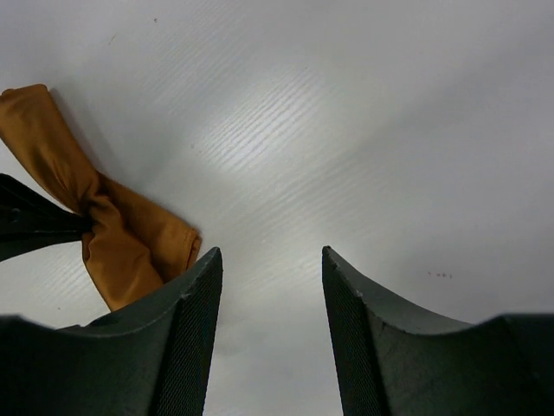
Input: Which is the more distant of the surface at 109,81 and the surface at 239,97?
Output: The surface at 109,81.
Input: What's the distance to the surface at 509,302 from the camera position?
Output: 0.199 m.
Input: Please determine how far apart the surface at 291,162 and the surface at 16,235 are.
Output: 0.195 m.
